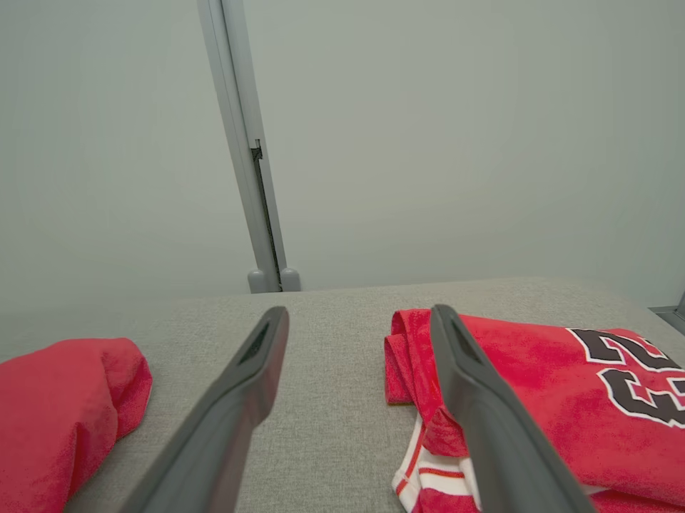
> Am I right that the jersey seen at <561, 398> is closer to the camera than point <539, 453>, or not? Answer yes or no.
no
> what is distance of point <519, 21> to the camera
0.58 metres
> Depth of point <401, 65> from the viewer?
0.61 metres
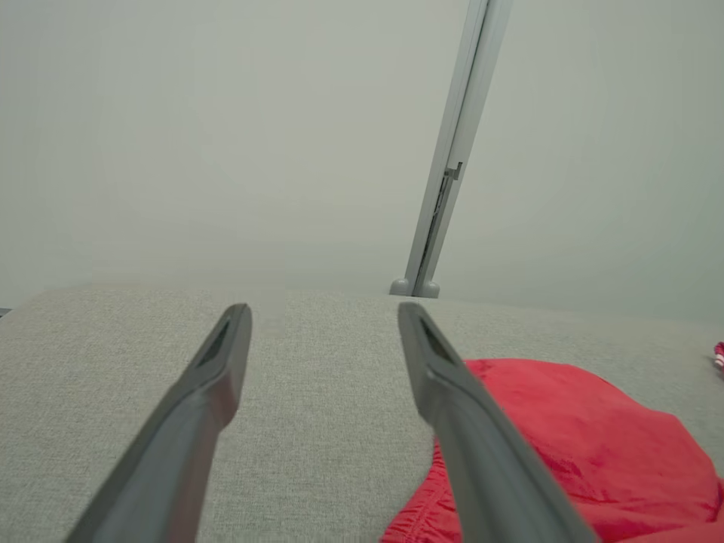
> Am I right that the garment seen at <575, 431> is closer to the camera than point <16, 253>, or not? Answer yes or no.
yes
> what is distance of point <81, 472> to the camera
0.21 metres
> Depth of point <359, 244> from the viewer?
0.81 metres
